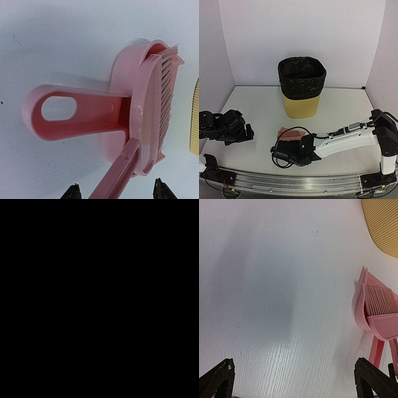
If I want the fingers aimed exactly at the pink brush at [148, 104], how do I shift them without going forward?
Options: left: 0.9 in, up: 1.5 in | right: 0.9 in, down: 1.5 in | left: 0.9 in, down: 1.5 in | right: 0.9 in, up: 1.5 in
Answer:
right: 0.9 in, up: 1.5 in
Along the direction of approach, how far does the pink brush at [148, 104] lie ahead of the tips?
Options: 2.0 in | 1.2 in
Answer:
2.0 in
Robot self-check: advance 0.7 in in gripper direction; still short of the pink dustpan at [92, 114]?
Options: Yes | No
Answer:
Yes
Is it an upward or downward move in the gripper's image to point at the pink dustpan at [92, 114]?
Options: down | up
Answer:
up
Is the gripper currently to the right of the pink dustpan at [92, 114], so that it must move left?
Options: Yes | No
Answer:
Yes
